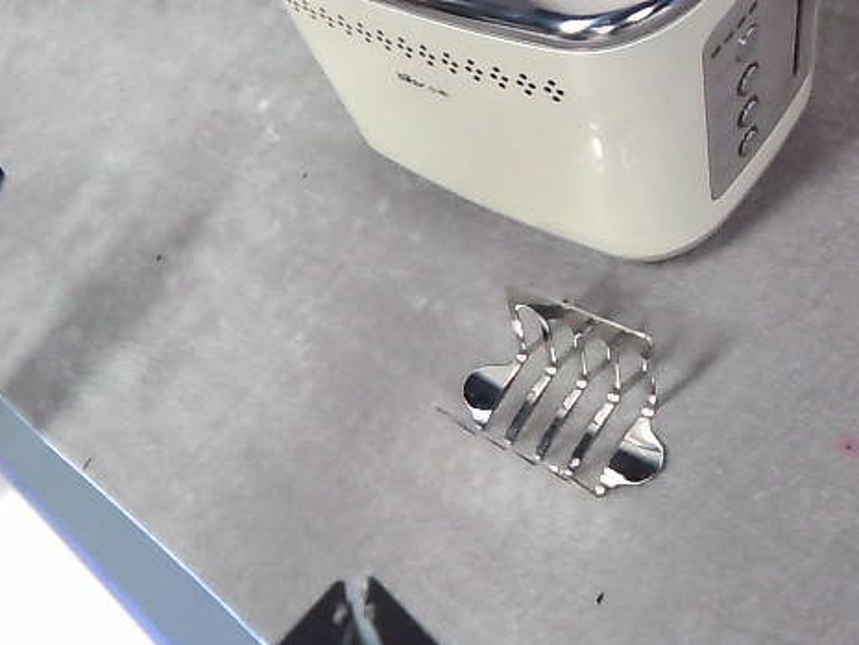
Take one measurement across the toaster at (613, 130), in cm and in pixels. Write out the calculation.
Actual span: about 22.8 cm
Opposite edges: (361, 130), (791, 130)
Apparent span = 791 - 361 = 430 px
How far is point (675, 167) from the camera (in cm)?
36.2
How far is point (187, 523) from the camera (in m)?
0.513
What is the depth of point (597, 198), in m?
0.388
